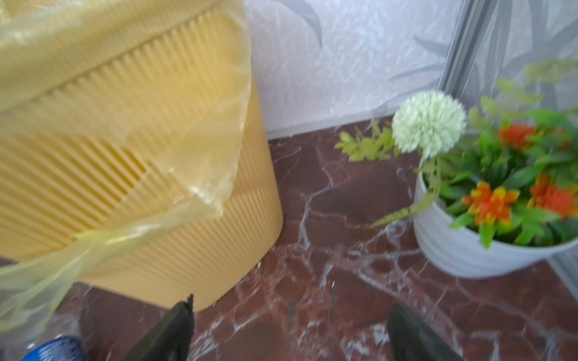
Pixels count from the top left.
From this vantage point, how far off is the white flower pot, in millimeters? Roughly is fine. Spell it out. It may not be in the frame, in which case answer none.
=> two hundred eight millimetres
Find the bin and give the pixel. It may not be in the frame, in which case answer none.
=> (x=100, y=145)
